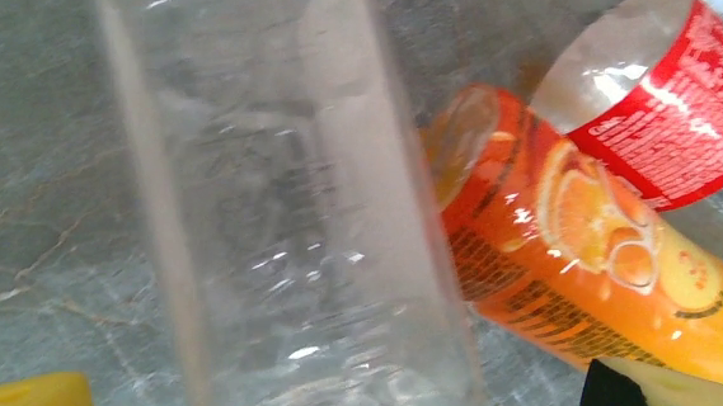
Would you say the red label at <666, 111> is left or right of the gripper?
right
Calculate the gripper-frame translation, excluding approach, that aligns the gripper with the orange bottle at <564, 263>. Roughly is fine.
right: 6 cm, up: 0 cm
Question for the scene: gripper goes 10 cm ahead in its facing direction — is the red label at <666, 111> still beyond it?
no
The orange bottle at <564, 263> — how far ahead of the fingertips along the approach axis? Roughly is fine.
4 cm
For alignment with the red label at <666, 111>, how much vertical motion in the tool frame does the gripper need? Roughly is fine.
up: 3 cm
